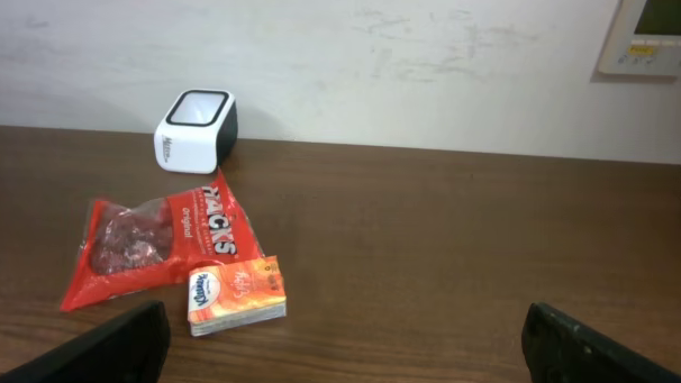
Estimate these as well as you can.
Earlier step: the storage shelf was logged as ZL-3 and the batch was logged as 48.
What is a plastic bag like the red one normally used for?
Packaging and storing goods
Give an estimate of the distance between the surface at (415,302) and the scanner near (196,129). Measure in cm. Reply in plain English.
Best guess: 37.0 centimetres.
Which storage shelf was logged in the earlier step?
Shelf ZL-3
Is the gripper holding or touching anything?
No, the gripper's jaws are open and nothing is between them.
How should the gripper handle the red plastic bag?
Pinch it gently by a loose edge so the soft packaging isn't crushed or torn.
